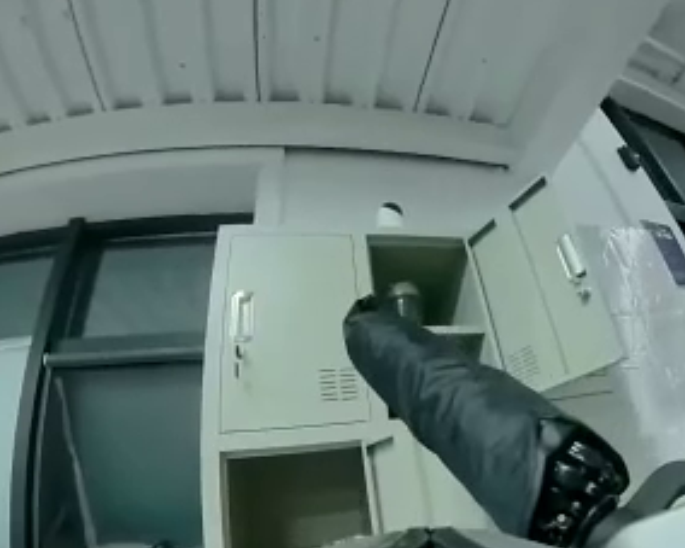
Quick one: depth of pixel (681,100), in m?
3.582
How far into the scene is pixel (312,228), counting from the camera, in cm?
84.2
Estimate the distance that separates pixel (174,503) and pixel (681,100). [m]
6.647
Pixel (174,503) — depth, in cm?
123.4
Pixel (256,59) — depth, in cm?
155.9
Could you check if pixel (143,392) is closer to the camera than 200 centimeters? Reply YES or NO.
YES
